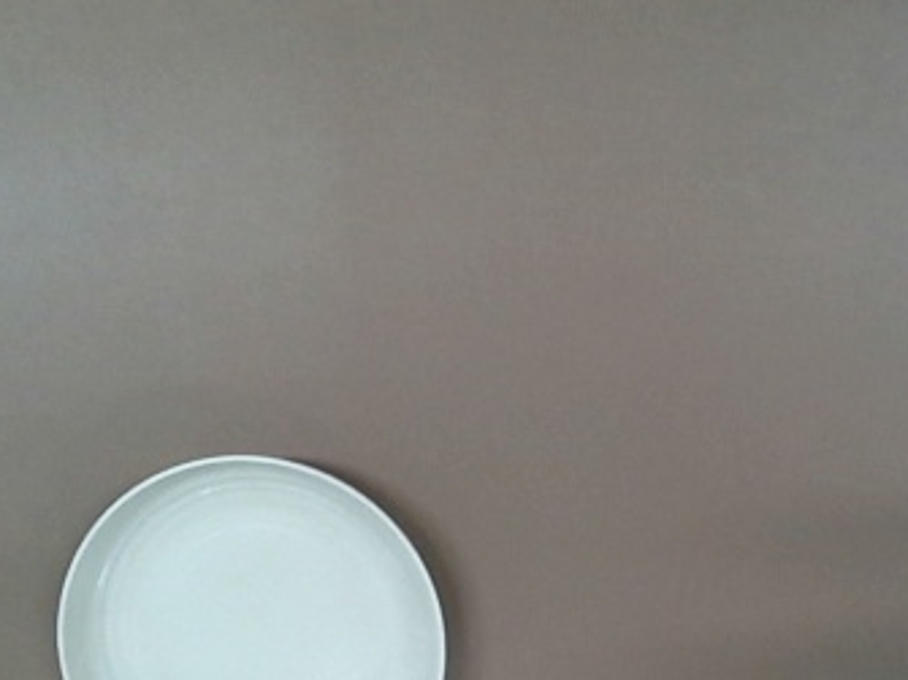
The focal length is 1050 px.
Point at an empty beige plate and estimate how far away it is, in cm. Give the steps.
Pixel: (253, 643)
Opposite edges: (58, 643), (445, 643)
Size in the image = 445 − 58 = 387 px
Real size ≈ 19.9 cm
Distance = focal length × real size / size in the image = 1050 × 19.9 / 387 = 54.0 cm
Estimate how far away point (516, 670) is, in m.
0.556
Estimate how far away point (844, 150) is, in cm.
51.0
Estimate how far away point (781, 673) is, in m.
0.554
